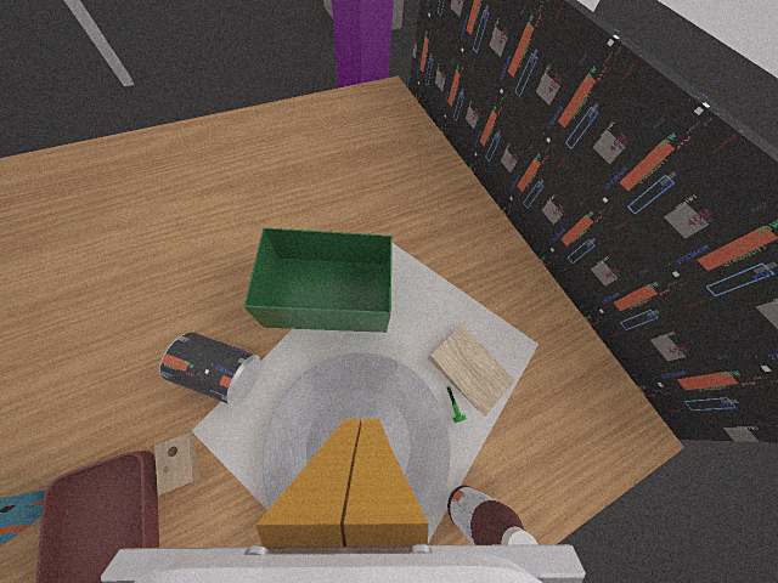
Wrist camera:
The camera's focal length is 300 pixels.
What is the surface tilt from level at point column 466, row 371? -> 12 degrees
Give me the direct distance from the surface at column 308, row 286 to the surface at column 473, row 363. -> 13 inches
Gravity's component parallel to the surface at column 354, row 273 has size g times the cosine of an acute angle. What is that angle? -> 90 degrees
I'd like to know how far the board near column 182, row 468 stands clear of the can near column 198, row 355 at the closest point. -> 2 inches
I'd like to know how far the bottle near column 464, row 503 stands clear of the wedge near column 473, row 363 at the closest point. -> 4 inches
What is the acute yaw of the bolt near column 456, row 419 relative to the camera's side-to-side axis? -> 74 degrees
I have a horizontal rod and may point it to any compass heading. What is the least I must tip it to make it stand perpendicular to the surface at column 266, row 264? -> 0 degrees
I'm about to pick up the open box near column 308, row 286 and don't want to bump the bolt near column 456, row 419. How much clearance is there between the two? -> 5 inches
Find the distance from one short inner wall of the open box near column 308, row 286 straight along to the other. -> 8 inches
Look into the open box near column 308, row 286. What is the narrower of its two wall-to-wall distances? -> 5 inches
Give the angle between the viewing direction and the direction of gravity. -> 25 degrees
